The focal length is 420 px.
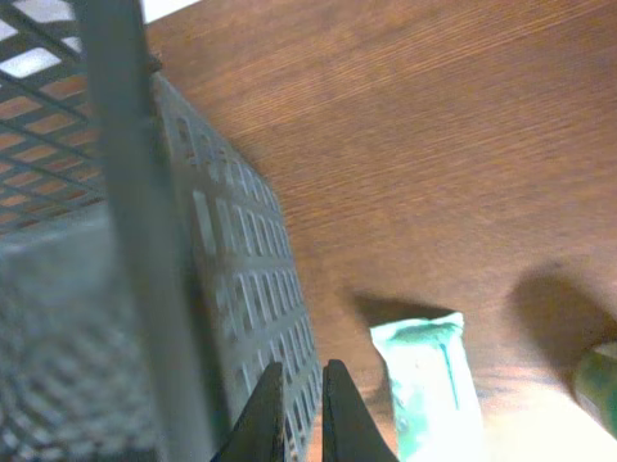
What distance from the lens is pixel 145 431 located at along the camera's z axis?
37.4 centimetres

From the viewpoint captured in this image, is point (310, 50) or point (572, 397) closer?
point (572, 397)

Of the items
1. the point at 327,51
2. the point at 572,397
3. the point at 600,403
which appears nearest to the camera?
the point at 600,403

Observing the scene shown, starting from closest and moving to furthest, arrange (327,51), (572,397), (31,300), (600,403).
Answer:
(600,403)
(572,397)
(327,51)
(31,300)

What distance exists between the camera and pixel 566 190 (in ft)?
1.077

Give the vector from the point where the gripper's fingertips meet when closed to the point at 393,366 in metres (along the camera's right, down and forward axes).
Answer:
(0.064, 0.067, 0.218)

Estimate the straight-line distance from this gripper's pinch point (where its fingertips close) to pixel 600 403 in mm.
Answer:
273

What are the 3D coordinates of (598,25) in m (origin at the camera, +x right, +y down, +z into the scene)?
(0.232, -0.165, 0.329)

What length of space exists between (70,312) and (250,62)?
11.62 inches

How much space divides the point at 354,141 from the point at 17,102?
0.810 feet

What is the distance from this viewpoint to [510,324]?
333 millimetres

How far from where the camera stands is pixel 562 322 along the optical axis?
324 mm

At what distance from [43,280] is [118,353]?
0.109 metres

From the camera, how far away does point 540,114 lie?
33.6cm

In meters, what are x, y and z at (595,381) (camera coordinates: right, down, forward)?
(0.199, 0.105, 0.285)

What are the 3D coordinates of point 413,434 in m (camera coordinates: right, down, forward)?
(0.078, 0.152, 0.309)

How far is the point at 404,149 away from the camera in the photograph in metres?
0.359

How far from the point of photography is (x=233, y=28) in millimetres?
403

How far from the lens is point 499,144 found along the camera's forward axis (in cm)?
34.2

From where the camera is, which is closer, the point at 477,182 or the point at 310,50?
the point at 477,182

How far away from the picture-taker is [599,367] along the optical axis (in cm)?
28.9

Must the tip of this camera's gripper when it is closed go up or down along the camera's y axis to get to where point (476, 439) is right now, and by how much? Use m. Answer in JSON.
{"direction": "down", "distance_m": 0.123}

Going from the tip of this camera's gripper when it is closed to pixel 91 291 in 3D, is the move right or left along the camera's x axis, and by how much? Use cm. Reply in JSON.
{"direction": "left", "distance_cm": 20.5}

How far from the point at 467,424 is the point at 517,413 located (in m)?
0.054

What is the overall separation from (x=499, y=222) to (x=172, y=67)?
34.0 cm

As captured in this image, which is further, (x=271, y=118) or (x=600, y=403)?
(x=271, y=118)

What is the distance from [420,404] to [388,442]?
0.068 meters
